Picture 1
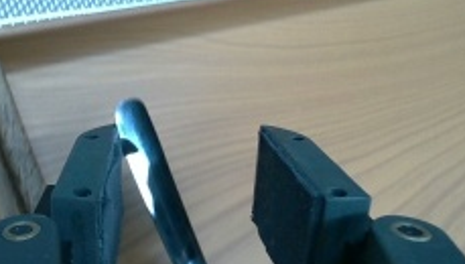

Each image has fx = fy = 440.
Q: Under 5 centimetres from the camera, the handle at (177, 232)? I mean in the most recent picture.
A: No
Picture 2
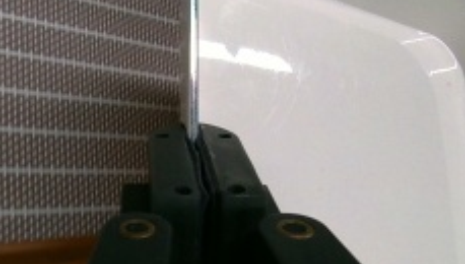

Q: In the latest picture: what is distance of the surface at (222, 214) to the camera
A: Approximately 7.9 centimetres
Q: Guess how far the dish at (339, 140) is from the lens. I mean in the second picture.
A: Approximately 19.9 centimetres
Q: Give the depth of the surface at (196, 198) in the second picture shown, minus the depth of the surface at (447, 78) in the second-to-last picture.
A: -14.5 centimetres
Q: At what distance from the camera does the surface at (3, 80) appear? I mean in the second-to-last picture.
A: Approximately 10.4 centimetres
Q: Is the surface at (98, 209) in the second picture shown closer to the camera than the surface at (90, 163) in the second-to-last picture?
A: No
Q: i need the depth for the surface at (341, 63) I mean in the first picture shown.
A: Approximately 18.6 centimetres
